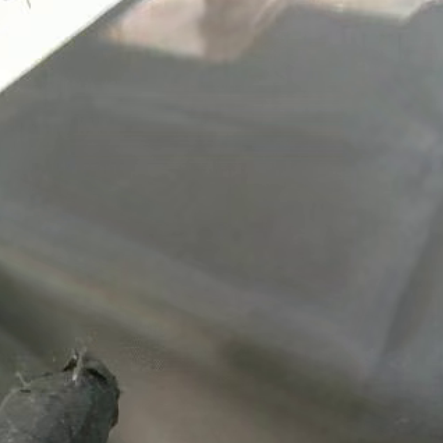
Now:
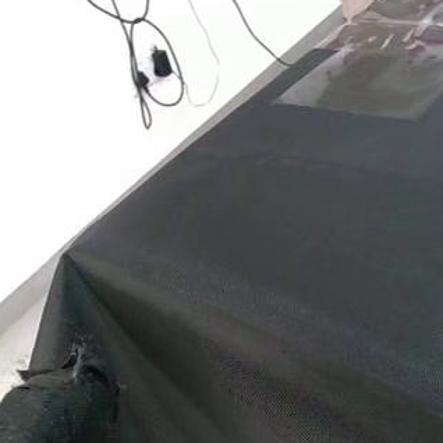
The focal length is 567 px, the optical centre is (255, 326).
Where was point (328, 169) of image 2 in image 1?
[149, 109]
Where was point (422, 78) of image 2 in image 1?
[242, 20]
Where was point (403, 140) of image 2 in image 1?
[219, 81]
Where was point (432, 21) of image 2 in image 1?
out of view
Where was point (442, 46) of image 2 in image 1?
out of view
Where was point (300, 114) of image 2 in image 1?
[125, 54]
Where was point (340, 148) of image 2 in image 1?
[162, 88]
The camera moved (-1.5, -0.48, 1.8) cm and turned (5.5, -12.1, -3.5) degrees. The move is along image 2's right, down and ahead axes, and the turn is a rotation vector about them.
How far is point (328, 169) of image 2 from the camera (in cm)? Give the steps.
Same point in image 1: (149, 109)
Lens distortion: small
With the camera's turn undone = (149, 109) rotated by (-5.5, 12.1, 3.5) degrees = (283, 170)
Parallax in x = 283 - 328 = -45 px
Pixels from centre = 283 - 255 = 28 px
Depth = (focal length * move right - pixels from centre * move ahead) / parallax = (567 * (-1.5) - 28 * 1.8) / (-45) = (-850.5 - 50.4) / (-45) = -900.9 / (-45) = 20.0 cm
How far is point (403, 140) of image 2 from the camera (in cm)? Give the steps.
Same point in image 1: (219, 81)
Lens distortion: small
With the camera's turn undone = (219, 81) rotated by (-5.5, 12.1, 3.5) degrees = (352, 143)
Parallax in x = 352 - 403 = -51 px
Pixels from centre = 352 - 255 = 97 px
Depth = (focal length * move right - pixels from centre * move ahead) / parallax = (567 * (-1.5) - 97 * 1.8) / (-51) = (-850.5 - 174.6) / (-51) = -1025.1 / (-51) = 20.1 cm
